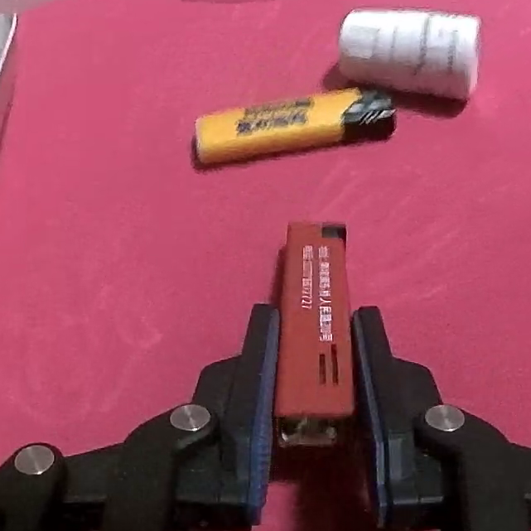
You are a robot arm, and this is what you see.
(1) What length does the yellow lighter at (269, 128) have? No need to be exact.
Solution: 0.08 m
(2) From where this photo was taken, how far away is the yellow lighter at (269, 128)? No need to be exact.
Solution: 0.20 m
